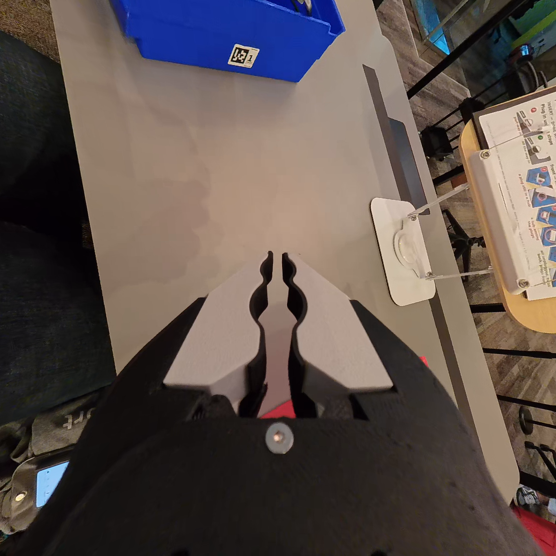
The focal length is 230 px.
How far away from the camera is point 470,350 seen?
1.866ft

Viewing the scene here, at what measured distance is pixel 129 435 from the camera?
0.053m

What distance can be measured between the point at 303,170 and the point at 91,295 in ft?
1.167

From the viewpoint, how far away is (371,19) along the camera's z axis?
63.8 centimetres

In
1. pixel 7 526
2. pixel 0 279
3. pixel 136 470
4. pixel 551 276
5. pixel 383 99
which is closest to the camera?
pixel 136 470

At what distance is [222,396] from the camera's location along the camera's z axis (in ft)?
0.198

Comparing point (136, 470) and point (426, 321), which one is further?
point (426, 321)

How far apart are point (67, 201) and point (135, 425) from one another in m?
0.392

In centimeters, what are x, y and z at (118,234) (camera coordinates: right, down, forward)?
(-16.6, -4.5, 24.3)

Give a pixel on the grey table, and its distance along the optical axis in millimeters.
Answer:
(195, 180), 297 millimeters

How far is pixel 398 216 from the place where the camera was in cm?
51.3

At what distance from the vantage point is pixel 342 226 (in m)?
0.420

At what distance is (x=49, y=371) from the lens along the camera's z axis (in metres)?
0.244

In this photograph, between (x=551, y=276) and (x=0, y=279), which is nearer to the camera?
(x=0, y=279)

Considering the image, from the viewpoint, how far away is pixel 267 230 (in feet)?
1.108

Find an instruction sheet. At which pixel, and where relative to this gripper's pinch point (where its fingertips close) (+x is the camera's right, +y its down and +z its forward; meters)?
(529,192), offset (0.357, -0.107, 0.179)

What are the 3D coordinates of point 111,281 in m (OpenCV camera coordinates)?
(-0.166, 0.004, 0.232)

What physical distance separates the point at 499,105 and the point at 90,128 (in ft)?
1.797

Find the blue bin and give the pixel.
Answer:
(228,33)

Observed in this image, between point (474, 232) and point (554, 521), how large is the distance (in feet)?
8.450
